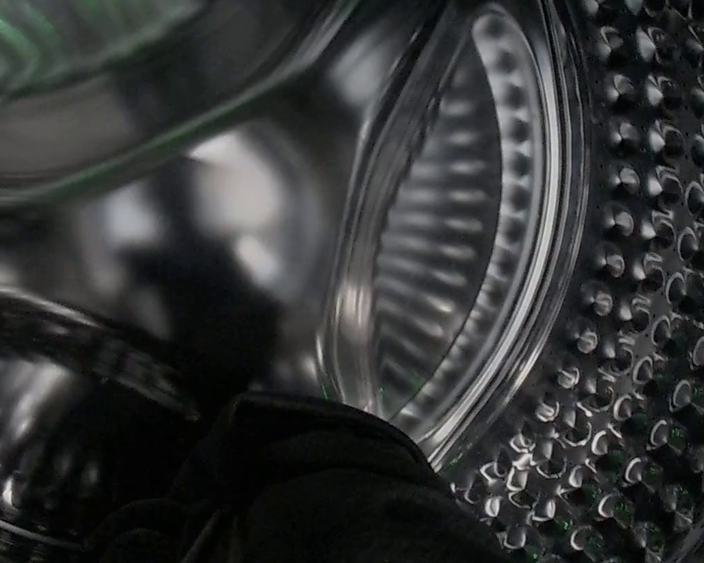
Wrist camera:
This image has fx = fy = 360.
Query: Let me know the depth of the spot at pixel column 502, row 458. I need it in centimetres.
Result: 25.0 cm
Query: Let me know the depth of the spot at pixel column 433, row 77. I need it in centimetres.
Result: 15.6 cm
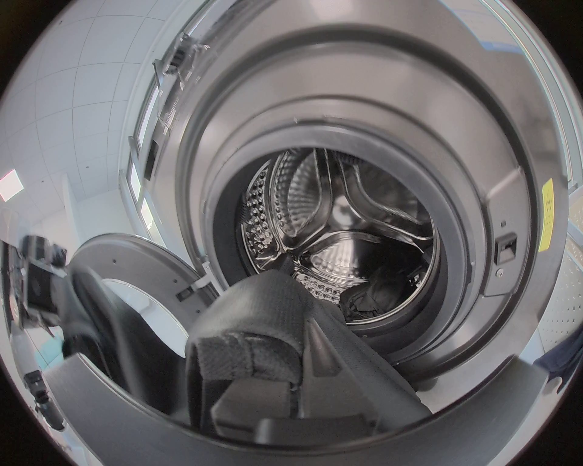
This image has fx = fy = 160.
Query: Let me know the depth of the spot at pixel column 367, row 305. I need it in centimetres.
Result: 27.2 cm
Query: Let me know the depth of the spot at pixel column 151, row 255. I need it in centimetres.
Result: 21.4 cm
